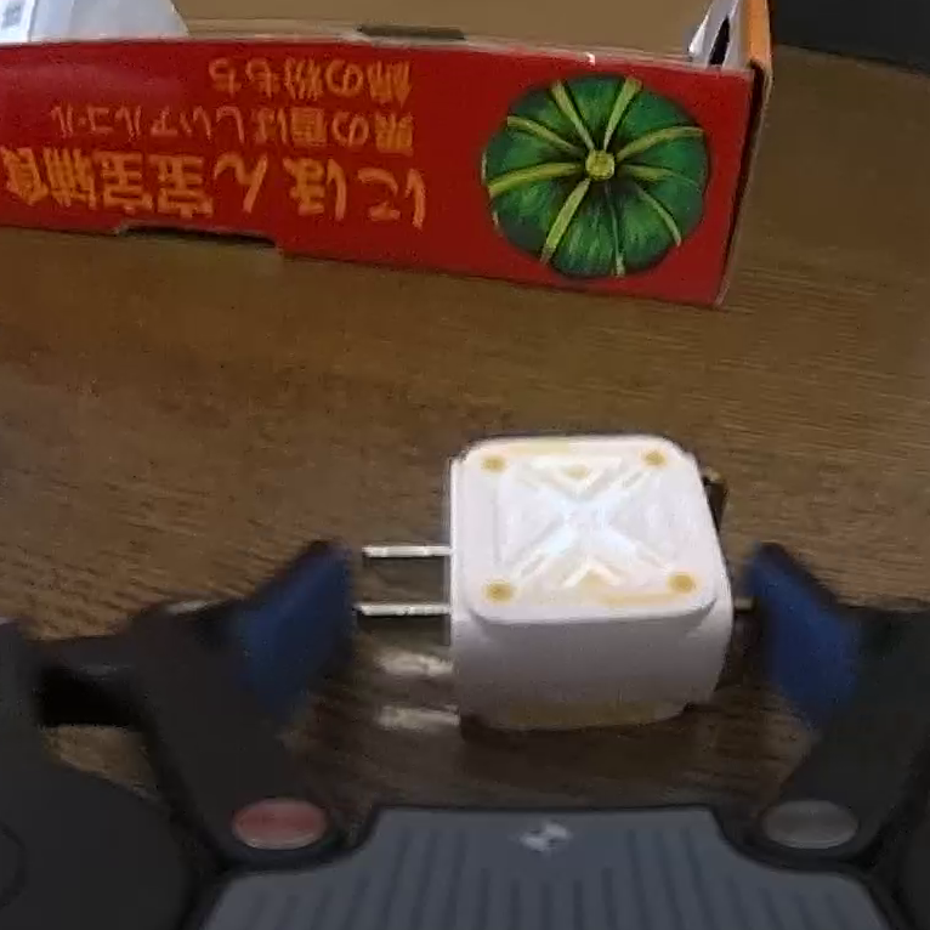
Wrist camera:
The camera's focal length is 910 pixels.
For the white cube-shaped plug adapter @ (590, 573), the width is 38 mm.
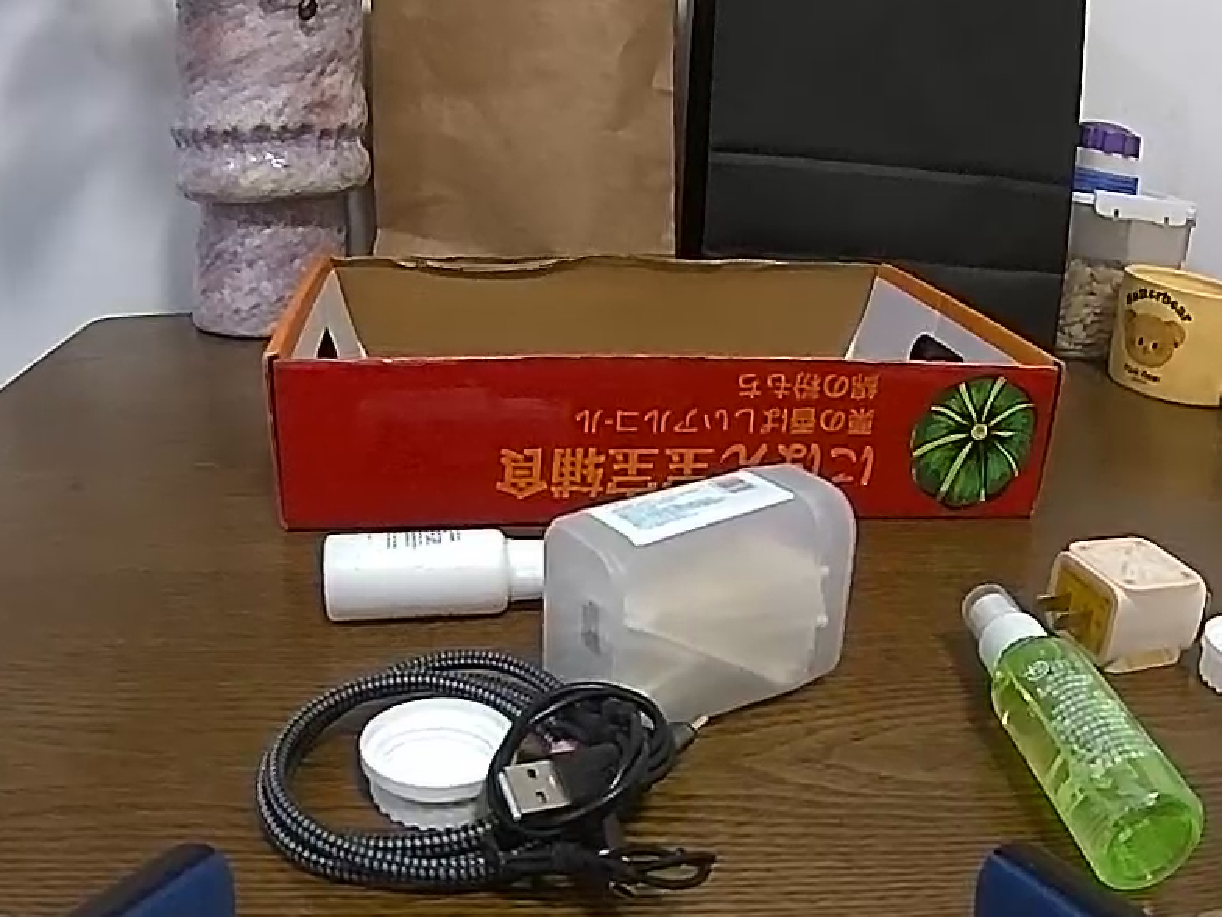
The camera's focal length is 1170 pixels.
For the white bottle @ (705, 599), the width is 92 mm.
